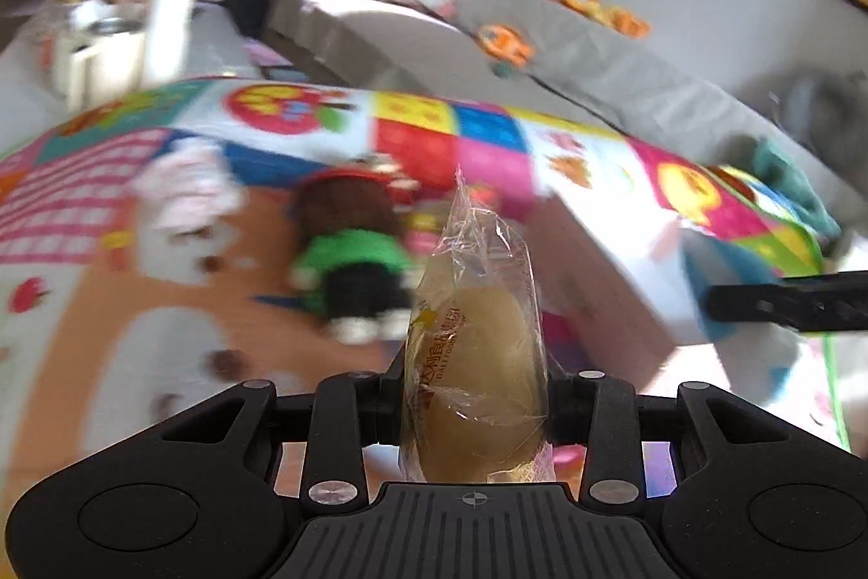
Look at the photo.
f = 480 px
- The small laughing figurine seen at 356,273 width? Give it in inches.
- Approximately 2.6 inches
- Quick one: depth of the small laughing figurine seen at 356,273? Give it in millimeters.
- Approximately 266 millimeters
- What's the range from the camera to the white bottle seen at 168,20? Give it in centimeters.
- Approximately 49.6 centimeters
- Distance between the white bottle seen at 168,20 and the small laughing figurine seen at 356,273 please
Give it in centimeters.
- Approximately 51.6 centimeters
